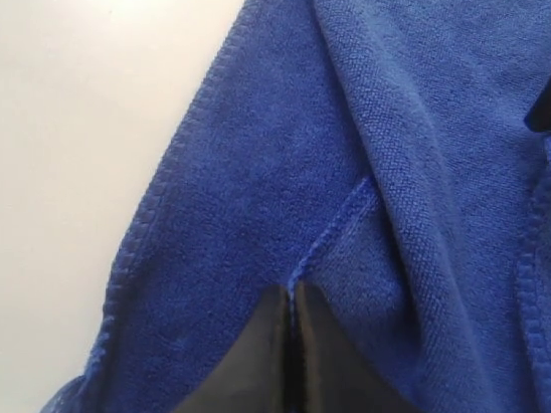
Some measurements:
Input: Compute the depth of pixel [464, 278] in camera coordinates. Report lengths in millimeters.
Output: 166
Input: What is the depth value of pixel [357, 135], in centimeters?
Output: 17.7
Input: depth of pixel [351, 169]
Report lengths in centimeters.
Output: 17.3
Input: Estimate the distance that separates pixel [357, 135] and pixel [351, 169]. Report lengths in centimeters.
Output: 1.4
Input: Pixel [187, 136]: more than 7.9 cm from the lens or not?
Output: yes
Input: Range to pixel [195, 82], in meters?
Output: 0.191
